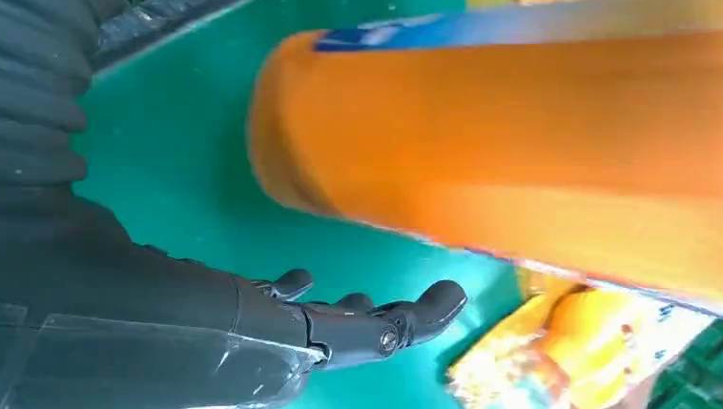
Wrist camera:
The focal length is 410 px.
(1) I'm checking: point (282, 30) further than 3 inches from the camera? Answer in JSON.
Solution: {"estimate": true}
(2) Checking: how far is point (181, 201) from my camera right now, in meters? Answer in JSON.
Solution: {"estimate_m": 0.208}
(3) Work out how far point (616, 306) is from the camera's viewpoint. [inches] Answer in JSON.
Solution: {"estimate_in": 15.8}
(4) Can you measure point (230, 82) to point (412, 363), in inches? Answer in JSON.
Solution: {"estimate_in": 11.6}
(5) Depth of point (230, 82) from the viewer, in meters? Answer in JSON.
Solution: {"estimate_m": 0.193}
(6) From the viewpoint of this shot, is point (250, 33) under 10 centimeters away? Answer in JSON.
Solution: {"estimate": false}
